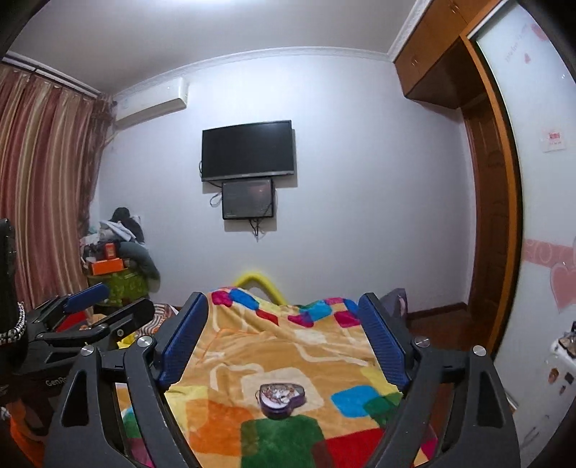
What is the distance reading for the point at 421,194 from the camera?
157.3 cm

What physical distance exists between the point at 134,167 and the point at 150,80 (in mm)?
1010

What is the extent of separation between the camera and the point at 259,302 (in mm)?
1033

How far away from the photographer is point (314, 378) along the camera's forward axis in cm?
46.1

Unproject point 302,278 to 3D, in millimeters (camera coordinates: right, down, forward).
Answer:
(167, 314, 1718)

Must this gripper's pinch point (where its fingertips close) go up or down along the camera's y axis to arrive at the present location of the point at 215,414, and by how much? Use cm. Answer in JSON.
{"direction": "down", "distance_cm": 30.3}

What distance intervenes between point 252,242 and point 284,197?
42.9 cm

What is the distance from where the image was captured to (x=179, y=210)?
5.703ft

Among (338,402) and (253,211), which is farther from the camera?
(253,211)

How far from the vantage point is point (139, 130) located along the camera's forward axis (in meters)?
1.695

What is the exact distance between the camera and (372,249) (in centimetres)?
165.3

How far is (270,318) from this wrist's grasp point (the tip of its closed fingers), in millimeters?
834

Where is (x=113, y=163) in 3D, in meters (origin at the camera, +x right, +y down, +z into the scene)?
(-1.747, -0.784, 1.745)

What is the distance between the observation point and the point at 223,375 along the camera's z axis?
469 millimetres

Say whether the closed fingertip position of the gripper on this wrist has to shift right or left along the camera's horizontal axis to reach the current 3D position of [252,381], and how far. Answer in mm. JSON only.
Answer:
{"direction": "left", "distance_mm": 71}

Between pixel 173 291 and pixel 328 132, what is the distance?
6.234 feet

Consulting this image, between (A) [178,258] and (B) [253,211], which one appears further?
(A) [178,258]

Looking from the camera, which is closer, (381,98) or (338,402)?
(338,402)

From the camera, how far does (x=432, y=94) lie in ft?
4.255

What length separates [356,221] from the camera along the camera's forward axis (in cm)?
164.1

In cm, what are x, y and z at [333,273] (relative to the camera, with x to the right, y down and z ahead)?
(40.9, 27.2, 169.6)

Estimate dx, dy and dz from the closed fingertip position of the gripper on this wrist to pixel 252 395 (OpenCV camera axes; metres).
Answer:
(-0.067, 0.322, 0.283)

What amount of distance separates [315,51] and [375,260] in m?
1.959

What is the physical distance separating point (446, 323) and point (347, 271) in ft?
3.616

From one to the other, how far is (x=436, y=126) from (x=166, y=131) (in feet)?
8.170
